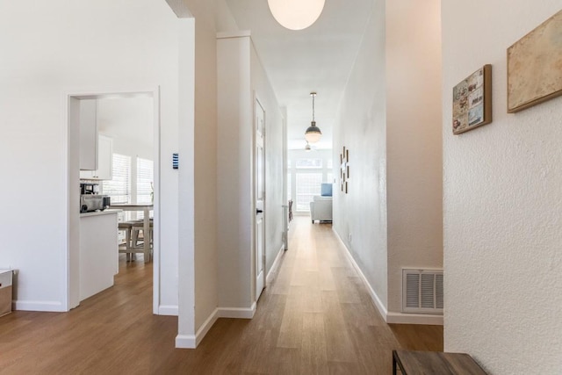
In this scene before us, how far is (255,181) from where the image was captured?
9.04 feet

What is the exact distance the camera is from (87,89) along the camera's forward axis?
2.71 metres

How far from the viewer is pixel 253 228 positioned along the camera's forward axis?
103 inches

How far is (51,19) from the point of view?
2.73 metres

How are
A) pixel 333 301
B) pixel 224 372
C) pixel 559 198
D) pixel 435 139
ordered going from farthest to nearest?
1. pixel 333 301
2. pixel 435 139
3. pixel 224 372
4. pixel 559 198

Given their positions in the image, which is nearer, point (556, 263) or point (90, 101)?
point (556, 263)

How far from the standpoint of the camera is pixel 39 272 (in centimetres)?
272

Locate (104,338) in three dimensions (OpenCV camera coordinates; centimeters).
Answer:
(-138, 118, 216)

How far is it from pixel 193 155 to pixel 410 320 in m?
2.24

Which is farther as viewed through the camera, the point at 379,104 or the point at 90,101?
the point at 90,101

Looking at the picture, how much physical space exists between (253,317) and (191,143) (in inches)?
63.8

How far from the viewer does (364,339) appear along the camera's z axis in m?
2.11

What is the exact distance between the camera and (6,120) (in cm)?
274

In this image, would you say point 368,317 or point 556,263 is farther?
point 368,317

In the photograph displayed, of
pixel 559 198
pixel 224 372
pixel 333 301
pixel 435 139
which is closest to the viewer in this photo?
pixel 559 198

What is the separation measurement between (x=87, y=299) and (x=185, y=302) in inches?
67.7

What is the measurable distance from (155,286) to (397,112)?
8.86 feet

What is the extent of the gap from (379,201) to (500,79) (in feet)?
5.79

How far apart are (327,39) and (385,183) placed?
2.09 meters

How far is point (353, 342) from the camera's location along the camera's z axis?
2057 millimetres

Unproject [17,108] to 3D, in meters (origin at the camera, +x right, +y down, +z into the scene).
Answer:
(-2.61, -0.78, 2.73)

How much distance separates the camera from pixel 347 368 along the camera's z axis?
1.76 metres

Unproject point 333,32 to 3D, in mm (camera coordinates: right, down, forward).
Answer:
(625, -1848, 3293)
